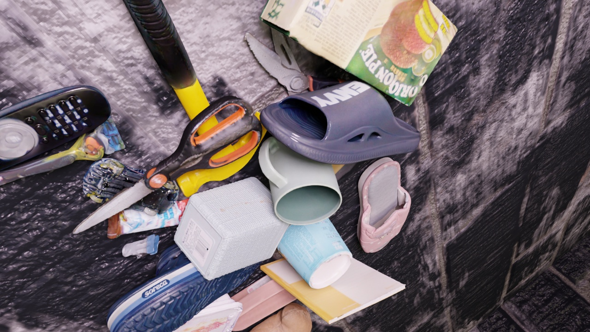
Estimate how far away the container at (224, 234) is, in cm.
53.9
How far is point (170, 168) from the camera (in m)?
0.453
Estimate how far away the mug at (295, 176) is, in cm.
52.7
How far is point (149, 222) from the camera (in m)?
0.508
